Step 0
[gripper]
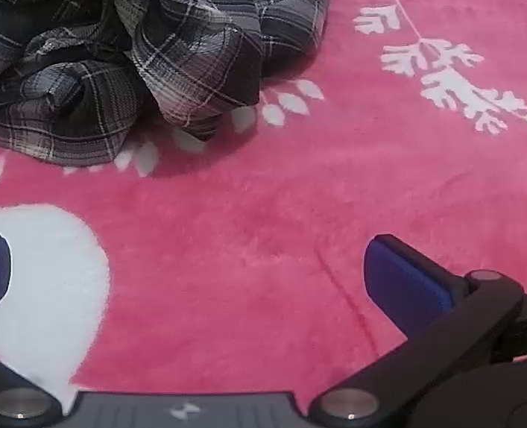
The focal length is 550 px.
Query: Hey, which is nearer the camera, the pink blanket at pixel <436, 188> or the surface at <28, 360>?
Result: surface at <28, 360>
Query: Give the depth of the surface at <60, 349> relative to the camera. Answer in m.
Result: 0.195
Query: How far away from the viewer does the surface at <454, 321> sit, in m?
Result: 0.079
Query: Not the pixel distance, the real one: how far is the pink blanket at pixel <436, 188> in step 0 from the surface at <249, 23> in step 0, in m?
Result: 0.117
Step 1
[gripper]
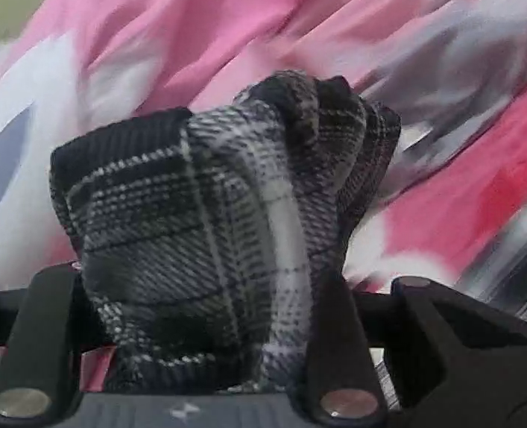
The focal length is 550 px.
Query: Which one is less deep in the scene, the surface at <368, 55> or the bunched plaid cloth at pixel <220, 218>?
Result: bunched plaid cloth at pixel <220, 218>
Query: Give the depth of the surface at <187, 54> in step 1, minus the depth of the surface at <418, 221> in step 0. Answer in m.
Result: 0.264
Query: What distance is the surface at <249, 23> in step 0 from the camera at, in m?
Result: 0.237
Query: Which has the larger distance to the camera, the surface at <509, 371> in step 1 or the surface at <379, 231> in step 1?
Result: surface at <379, 231> in step 1
